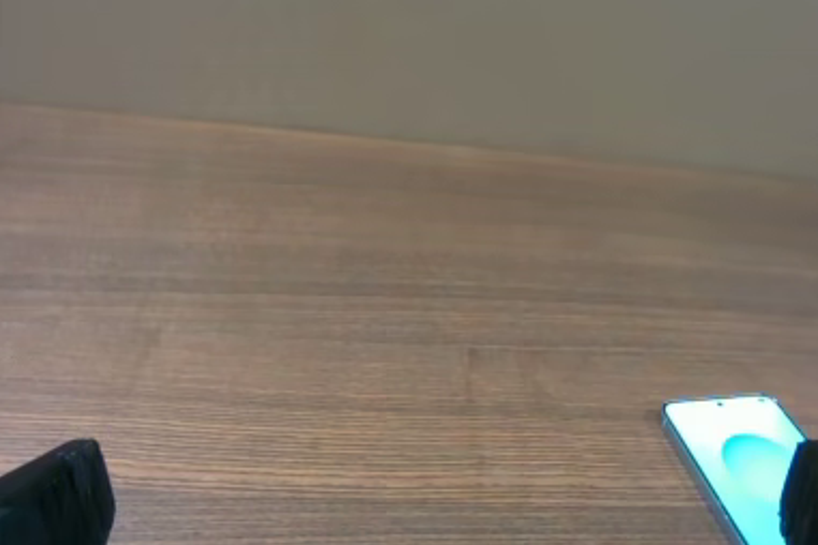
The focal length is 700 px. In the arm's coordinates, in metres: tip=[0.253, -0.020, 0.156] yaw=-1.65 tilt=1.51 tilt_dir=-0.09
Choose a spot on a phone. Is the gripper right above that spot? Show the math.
Phone: at (735, 434)
Where the gripper would land: below the image
Error right in the image ≈ 0.168 m
Error up in the image ≈ 0.187 m
Image right, in the arm's axes = (cos(yaw), sin(yaw)) = (cos(-1.65), sin(-1.65)) = (-0.079, -0.997)
Image up, in the arm's axes = (-sin(yaw), cos(yaw)) = (0.997, -0.079)
Move = error right * image right + error up * image up = 0.168 * (-0.079, -0.997) + 0.187 * (0.997, -0.079) = (0.173, -0.182) m
Target = tip + move = (0.253, -0.020) + (0.173, -0.182) = (0.426, -0.202) m
Distance to move = sqrt(0.173^2 + (-0.182)^2) = 0.251 m
Lined up (within 0.02 m)? 0.251 >= 0.02, so no
